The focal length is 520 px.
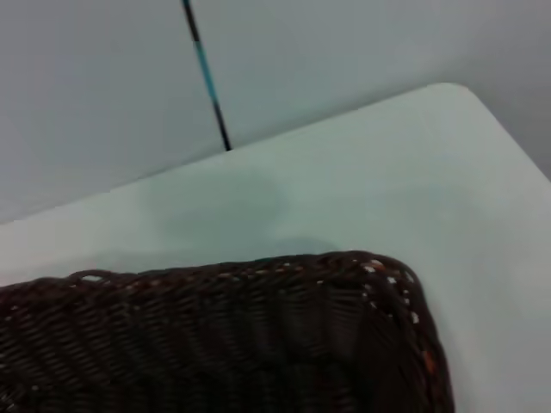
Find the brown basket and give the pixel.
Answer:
(259,336)

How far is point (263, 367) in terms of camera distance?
1.290ft
